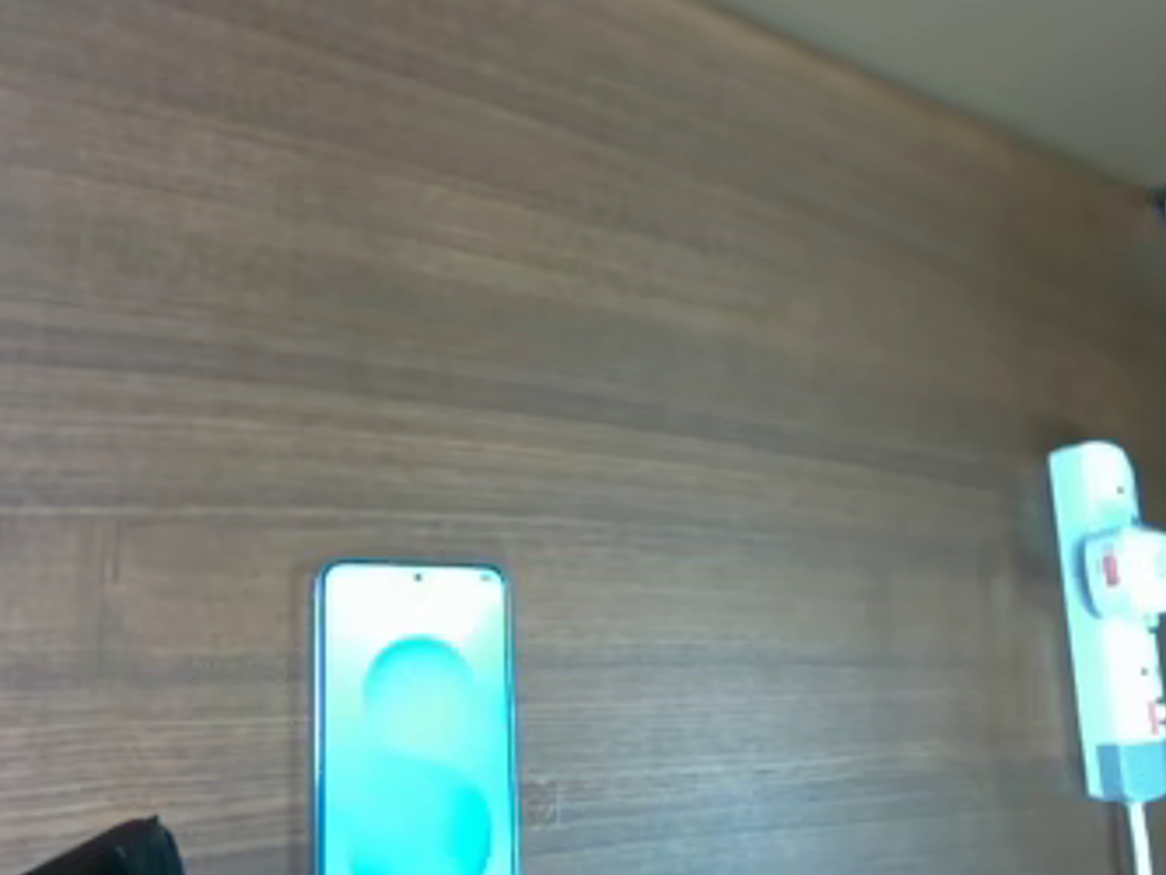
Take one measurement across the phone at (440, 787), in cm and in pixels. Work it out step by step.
Real size ≈ 6.7 cm
Opposite edges: (316, 787), (512, 787)
Apparent size = 512 − 316 = 196 px
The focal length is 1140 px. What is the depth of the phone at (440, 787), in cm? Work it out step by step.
Depth = focal length × real size ÷ apparent size = 1140 × 6.7 ÷ 196 = 39.0 cm
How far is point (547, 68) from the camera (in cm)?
49.7
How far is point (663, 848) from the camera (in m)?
0.448
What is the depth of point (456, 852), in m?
0.388
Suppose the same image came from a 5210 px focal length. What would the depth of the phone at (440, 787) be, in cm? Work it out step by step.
Depth = focal length × real size ÷ apparent size = 5210 × 6.7 ÷ 196 = 178.1 cm
